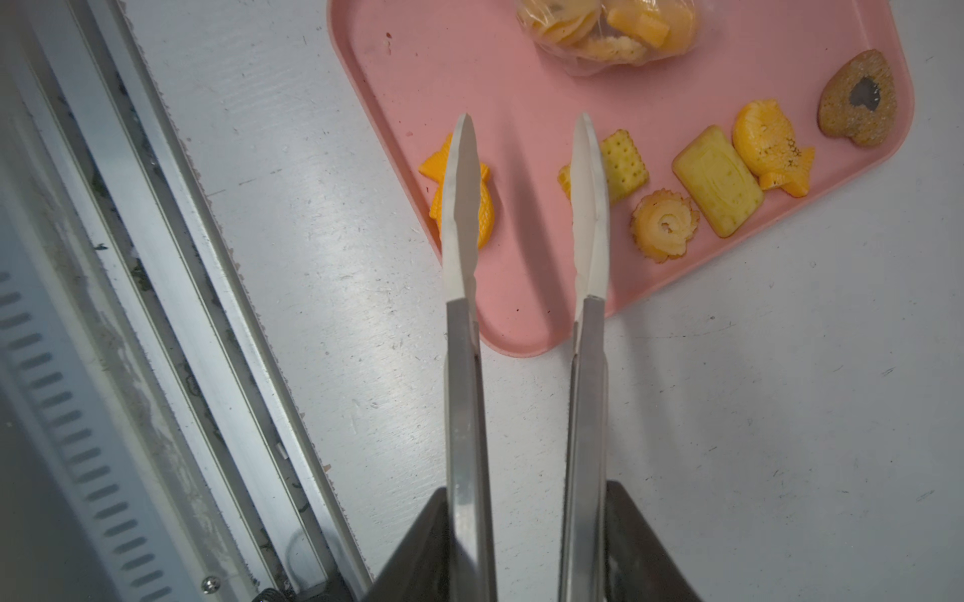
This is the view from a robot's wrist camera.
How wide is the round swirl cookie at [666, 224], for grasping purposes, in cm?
3.8 centimetres

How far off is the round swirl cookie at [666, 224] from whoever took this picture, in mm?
206 millimetres

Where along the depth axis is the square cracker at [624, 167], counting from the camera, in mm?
206 millimetres

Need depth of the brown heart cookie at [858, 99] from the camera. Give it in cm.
21.5 centimetres

